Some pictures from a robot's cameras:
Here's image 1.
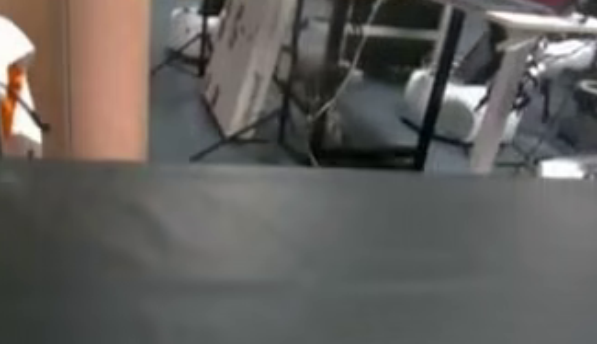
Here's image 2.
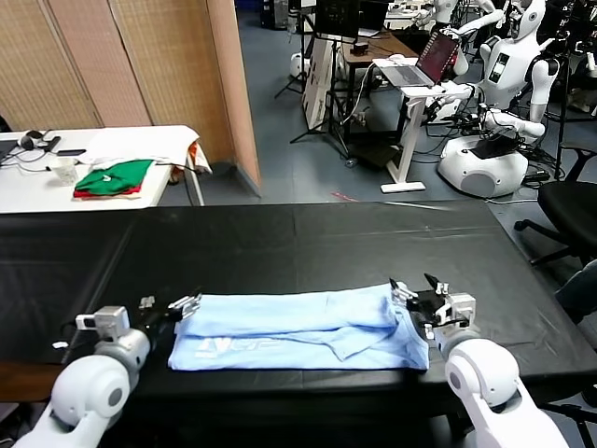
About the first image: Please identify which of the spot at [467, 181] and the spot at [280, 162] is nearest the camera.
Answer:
The spot at [467, 181]
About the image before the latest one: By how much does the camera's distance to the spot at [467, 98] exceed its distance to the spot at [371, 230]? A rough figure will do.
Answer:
About 8 feet
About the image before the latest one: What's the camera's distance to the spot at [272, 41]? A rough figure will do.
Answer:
About 8 feet
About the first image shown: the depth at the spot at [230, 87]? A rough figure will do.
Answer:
About 9 feet
